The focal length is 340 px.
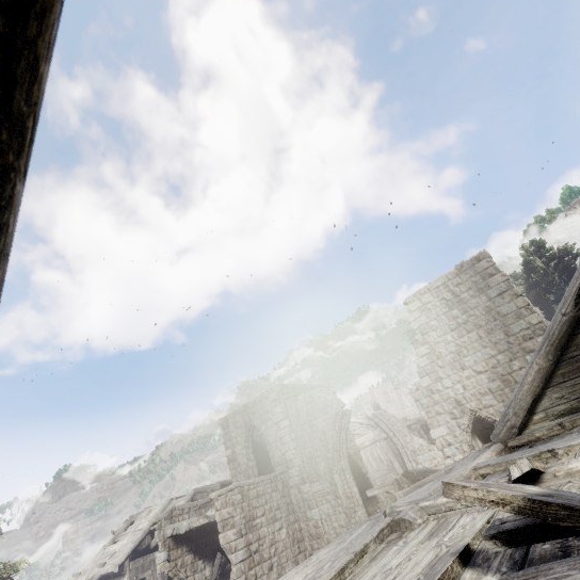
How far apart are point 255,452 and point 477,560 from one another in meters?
23.4

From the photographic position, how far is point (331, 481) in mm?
17476

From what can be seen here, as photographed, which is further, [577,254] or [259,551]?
[577,254]

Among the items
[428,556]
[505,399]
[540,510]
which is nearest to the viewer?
[540,510]

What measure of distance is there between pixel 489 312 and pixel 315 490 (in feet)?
40.2

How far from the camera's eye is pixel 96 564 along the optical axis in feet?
75.6

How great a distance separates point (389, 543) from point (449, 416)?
505 inches

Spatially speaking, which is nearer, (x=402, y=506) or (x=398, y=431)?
(x=402, y=506)

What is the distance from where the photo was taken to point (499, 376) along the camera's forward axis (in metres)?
13.9

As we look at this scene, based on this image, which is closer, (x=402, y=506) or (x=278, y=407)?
(x=402, y=506)

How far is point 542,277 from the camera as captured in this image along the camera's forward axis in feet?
160

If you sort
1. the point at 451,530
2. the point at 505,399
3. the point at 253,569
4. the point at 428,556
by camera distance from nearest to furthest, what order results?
the point at 428,556, the point at 451,530, the point at 505,399, the point at 253,569

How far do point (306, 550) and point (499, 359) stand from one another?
13.2 metres

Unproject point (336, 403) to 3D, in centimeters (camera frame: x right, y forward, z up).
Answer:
(249, 1823, -614)

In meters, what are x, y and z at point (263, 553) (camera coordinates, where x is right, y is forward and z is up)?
(-1.18, 15.31, -12.04)

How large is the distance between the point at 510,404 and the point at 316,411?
41.8ft

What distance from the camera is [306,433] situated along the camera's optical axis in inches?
748

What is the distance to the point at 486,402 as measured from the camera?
1395 centimetres

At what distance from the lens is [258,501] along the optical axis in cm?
1661

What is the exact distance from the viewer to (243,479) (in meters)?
20.8

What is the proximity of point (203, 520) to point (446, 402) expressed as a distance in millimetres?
12177

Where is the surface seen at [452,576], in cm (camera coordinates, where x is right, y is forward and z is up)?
(107, 223, -189)

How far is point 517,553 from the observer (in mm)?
2278
